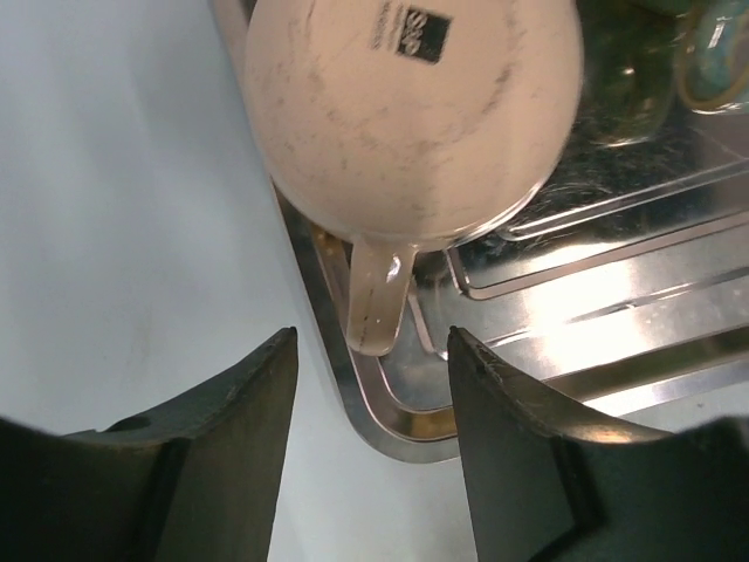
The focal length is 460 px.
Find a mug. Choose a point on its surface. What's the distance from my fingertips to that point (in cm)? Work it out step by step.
Where the fingertips would meet: pixel (372, 339), depth ≈ 14.9 cm
Mug: pixel (410, 123), depth ≈ 11.0 cm
Ahead = object depth − fingertip depth = 11.0 − 14.9 = -3.9 cm
Right of the fingertips ≈ 1.0 cm
Down from the fingertips ≈ -5.7 cm
Straight-line distance = √(ahead² + right² + down²) = √((-3.9)² + 1.0² + (-5.7)²) = 7.0 cm
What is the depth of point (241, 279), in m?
0.205
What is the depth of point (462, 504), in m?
0.216
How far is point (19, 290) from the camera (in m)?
0.209
